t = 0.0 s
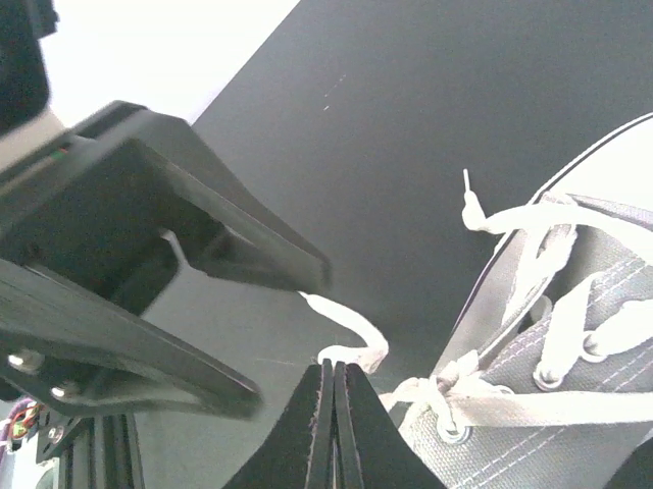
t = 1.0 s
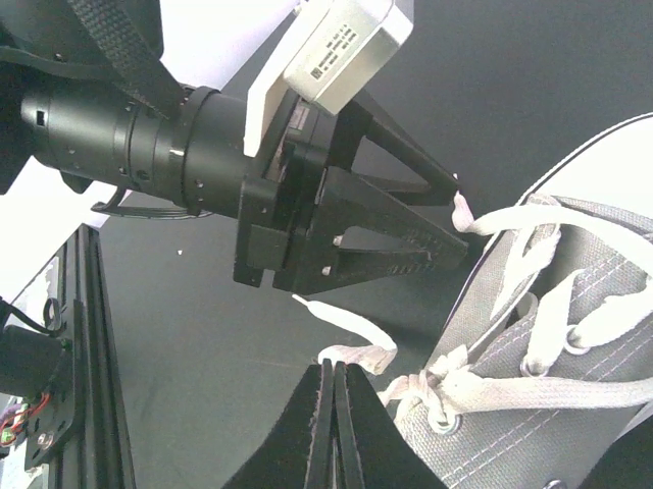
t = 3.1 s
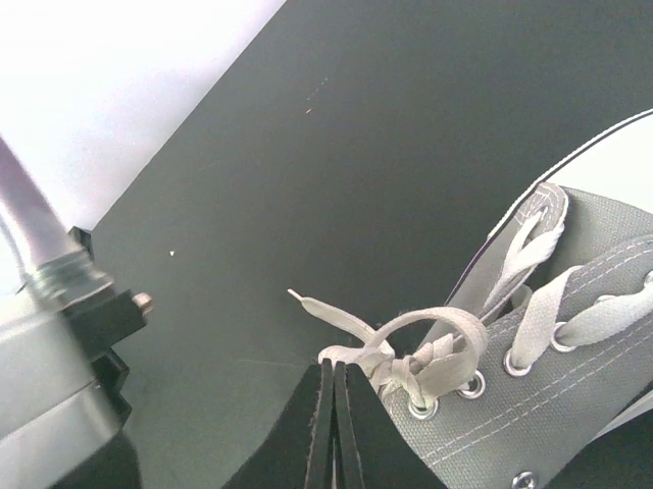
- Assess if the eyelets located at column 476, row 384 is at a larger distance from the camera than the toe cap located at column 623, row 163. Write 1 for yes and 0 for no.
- 0
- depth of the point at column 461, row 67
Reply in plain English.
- The depth is 293 mm.
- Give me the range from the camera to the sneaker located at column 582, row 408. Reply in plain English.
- Roughly 121 mm from the viewpoint.
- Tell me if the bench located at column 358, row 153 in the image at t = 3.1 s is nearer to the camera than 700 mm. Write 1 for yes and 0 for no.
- 1
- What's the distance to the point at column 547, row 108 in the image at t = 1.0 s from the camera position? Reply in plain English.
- 240 mm or so.
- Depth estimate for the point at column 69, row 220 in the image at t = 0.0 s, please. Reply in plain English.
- It's roughly 118 mm from the lens.
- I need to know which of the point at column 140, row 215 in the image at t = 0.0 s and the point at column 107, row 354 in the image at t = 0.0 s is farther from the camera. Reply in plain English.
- I think the point at column 140, row 215 in the image at t = 0.0 s.
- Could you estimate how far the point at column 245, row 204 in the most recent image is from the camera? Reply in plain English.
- Estimated at 379 mm.
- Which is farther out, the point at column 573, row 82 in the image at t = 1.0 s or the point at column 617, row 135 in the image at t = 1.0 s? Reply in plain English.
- The point at column 573, row 82 in the image at t = 1.0 s, I'd say.
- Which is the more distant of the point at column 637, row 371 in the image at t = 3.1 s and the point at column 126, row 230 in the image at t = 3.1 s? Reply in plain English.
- That's the point at column 126, row 230 in the image at t = 3.1 s.
